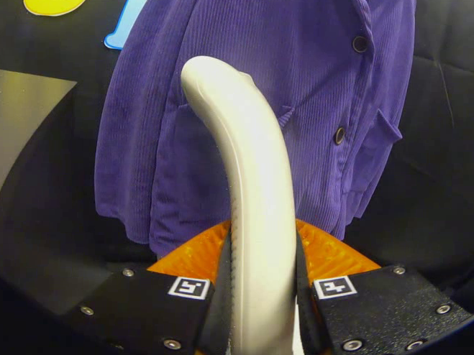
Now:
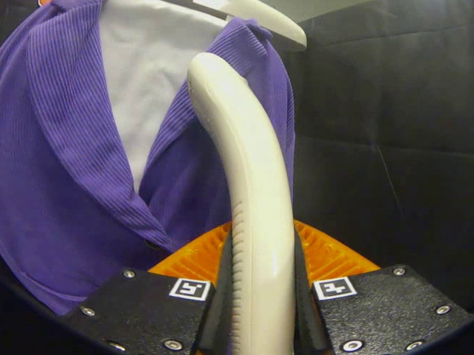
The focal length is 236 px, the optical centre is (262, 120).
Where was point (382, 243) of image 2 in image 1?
[435, 145]
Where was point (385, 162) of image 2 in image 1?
[444, 76]
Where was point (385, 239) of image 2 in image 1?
[436, 140]
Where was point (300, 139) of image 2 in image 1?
hidden
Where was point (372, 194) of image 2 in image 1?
[431, 100]
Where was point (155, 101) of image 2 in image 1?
out of view
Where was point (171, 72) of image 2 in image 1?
out of view
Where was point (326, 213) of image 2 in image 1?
hidden
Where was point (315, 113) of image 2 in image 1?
hidden
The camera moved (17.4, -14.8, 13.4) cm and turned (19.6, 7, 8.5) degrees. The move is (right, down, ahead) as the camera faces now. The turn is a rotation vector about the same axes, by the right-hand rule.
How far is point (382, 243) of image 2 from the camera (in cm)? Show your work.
Same point in image 1: (435, 145)
Lens distortion: too large to triangulate
Depth by eye ≈ 46.8 cm
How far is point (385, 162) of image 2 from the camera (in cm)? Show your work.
Same point in image 1: (444, 76)
Lens distortion: too large to triangulate
Depth by eye ≈ 54.6 cm
